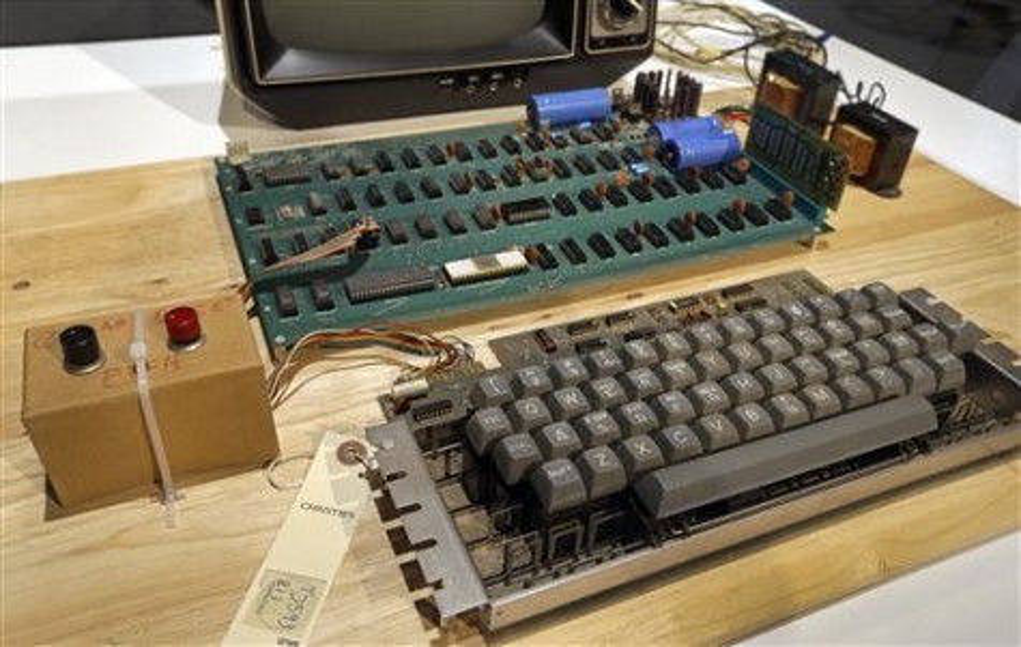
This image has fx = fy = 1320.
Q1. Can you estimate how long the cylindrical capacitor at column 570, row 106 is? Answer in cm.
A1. 6.0 cm

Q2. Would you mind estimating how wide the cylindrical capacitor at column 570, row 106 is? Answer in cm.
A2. 2.1 cm

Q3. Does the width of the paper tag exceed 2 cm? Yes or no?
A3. Yes

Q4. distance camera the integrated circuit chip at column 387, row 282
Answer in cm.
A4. 75.7 cm

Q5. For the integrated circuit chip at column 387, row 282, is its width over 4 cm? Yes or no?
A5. No

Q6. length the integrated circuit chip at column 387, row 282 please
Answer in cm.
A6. 5.1 cm

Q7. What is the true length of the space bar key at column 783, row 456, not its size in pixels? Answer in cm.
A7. 14.9 cm

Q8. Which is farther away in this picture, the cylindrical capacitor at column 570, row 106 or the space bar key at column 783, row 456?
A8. The cylindrical capacitor

